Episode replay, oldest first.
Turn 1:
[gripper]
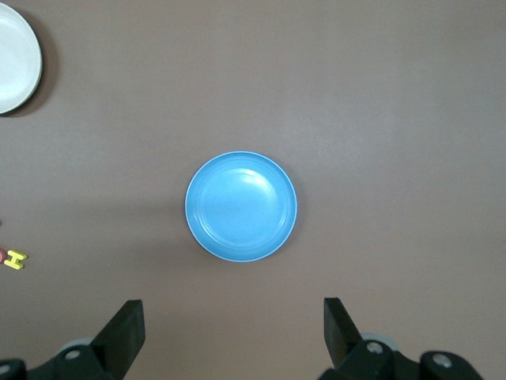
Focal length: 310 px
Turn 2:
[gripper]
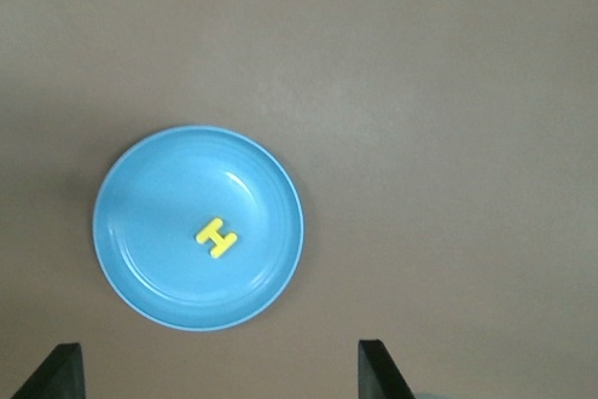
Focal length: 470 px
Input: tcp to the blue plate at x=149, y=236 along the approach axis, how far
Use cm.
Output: 28.8 cm
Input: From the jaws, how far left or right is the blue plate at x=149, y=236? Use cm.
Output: left by 8.7 cm
